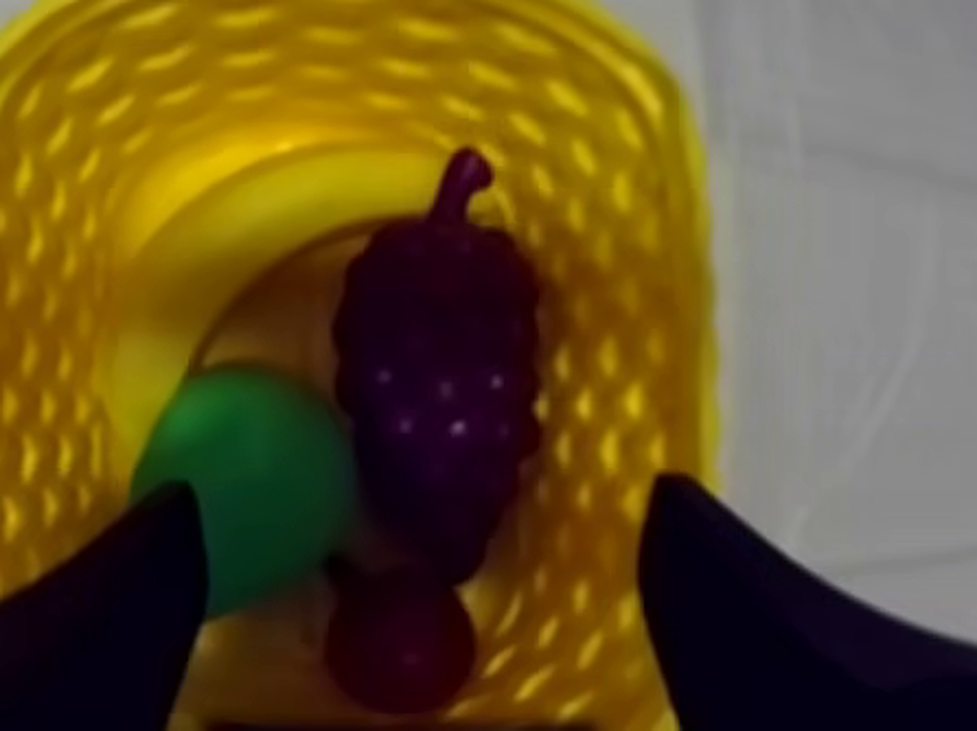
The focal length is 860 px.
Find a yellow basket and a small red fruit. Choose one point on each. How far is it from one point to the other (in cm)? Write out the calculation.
Yellow basket: pixel (29, 237), depth: about 19.7 cm
Small red fruit: pixel (399, 651), depth: about 23.5 cm
Difference in the image plane: about 14.9 cm
Depth difference = 23.5 - 19.7 = 3.8 cm
Straight-line distance = sqrt(difference in the image plane^2 + depth difference^2) = sqrt(14.9^2 + 3.8^2) = 15.4 cm
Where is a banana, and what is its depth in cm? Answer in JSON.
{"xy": [277, 224], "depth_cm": 24.6}
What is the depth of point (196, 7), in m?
0.198
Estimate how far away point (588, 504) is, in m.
0.244
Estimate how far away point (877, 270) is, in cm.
33.3
